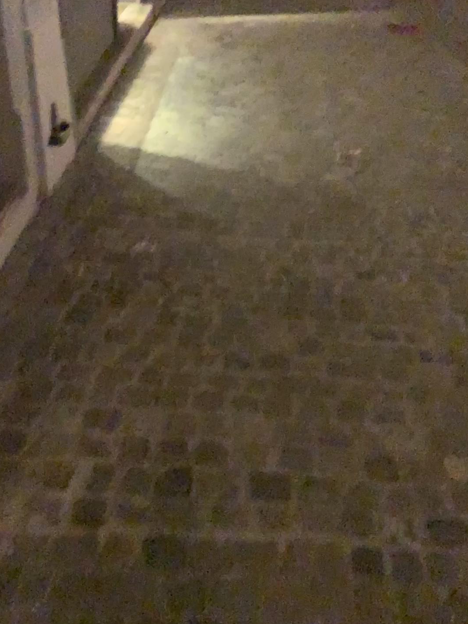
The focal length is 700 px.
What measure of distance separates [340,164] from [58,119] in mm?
1480

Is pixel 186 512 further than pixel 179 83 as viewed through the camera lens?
No

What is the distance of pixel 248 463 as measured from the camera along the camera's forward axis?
178cm

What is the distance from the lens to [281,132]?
13.7ft

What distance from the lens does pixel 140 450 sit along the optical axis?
5.86 ft

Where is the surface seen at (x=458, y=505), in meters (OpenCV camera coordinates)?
(0.55, 0.48, 1.72)

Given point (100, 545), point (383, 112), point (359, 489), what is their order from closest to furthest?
1. point (100, 545)
2. point (359, 489)
3. point (383, 112)

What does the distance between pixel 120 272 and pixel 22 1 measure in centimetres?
109

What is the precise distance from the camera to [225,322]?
234cm

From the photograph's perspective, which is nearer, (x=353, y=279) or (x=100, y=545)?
(x=100, y=545)

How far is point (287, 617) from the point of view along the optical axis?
142 centimetres

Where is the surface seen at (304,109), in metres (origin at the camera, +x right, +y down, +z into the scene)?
(0.46, -1.33, 4.61)

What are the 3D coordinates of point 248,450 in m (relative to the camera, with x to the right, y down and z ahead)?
(0.04, 0.36, 1.82)

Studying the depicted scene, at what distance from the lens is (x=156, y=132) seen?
397 cm

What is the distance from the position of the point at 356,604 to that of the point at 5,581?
2.40 ft

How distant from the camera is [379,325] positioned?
2398 mm

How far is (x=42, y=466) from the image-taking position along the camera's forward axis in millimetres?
1715

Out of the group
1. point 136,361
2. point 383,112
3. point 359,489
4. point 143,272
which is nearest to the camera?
point 359,489

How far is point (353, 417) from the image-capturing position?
1.97 metres

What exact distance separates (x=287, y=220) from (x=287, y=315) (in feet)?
2.60

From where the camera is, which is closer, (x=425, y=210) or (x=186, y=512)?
(x=186, y=512)

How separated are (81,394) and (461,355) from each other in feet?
4.01

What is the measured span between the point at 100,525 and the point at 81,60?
271 cm
